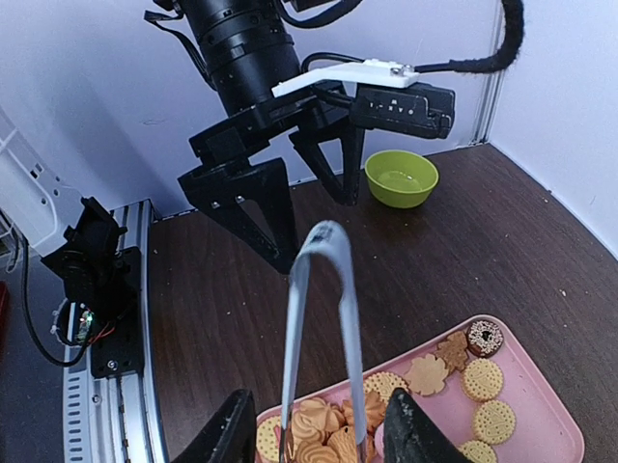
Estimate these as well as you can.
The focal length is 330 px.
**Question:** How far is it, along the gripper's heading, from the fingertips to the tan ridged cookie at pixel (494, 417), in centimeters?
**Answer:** 10 cm

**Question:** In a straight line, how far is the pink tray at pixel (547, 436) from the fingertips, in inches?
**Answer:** 13 in

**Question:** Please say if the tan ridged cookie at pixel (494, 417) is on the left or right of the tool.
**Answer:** right

